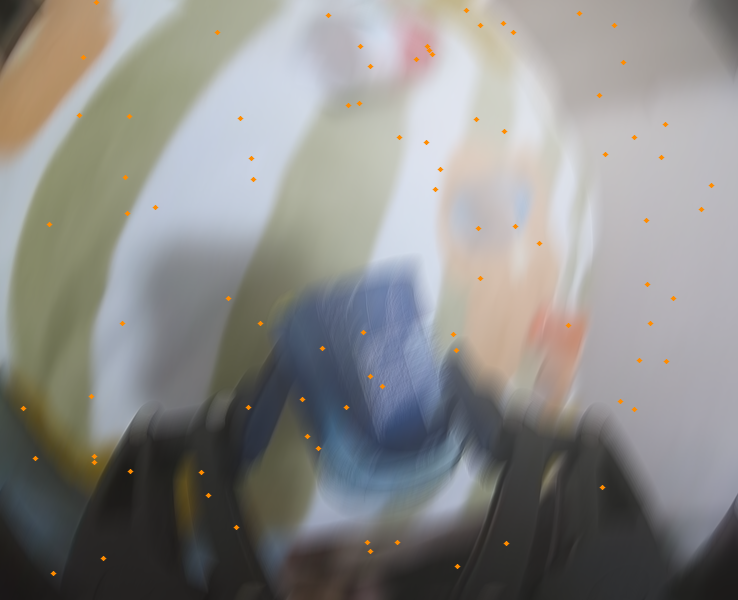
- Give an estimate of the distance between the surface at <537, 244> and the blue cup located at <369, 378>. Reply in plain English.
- Estimated: 31.1 centimetres.
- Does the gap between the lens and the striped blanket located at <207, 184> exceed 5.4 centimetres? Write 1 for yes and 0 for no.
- 1
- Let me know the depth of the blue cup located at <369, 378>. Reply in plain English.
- The depth is 8.0 centimetres.
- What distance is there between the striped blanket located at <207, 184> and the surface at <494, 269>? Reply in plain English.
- Roughly 23.9 centimetres in a straight line.
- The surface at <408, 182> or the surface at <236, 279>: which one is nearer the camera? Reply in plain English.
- Going with the surface at <236, 279>.
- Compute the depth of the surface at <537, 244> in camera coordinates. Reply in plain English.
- 30.0 centimetres, roughly.
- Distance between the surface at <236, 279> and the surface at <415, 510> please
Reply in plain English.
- Around 23.7 centimetres.
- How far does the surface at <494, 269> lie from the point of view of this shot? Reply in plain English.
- Its depth is about 24.8 centimetres.
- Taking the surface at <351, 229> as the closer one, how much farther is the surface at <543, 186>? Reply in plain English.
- The surface at <543, 186> sits 14.9 centimetres further back.
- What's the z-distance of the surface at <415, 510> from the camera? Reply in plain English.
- It's 19.1 centimetres away.
